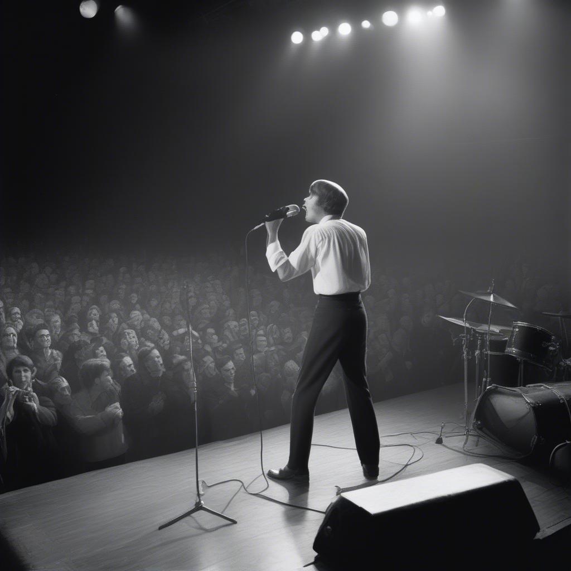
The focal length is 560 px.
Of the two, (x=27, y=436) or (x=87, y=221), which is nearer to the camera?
(x=27, y=436)

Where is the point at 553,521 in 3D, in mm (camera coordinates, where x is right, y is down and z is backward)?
(1068, 939, -2230)

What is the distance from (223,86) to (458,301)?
2799 mm

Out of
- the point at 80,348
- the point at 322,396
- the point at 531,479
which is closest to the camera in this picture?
the point at 531,479

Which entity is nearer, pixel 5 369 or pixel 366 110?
pixel 5 369

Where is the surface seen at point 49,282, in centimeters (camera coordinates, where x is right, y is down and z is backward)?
(-142, -2, -337)

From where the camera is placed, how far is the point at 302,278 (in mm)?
4508

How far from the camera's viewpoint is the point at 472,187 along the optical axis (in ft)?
19.0

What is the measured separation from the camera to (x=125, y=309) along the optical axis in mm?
3656

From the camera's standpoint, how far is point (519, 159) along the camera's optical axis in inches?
233

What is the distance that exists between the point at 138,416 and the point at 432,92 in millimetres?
4085

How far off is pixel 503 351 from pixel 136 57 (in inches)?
132

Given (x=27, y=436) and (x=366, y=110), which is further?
(x=366, y=110)

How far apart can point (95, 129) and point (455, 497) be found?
130 inches

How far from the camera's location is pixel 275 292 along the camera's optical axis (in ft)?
14.3

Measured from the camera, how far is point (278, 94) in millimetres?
4832

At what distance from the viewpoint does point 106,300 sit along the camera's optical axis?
3598 millimetres

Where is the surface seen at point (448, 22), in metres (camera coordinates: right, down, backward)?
(1.47, -2.38, -5.05)

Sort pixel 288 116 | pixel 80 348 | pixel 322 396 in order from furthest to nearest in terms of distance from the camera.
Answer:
pixel 288 116
pixel 322 396
pixel 80 348

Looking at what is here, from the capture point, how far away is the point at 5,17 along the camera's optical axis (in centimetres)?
347

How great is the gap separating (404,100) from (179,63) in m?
2.20

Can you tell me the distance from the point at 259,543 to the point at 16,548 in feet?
3.03

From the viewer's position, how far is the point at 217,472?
2.86 metres
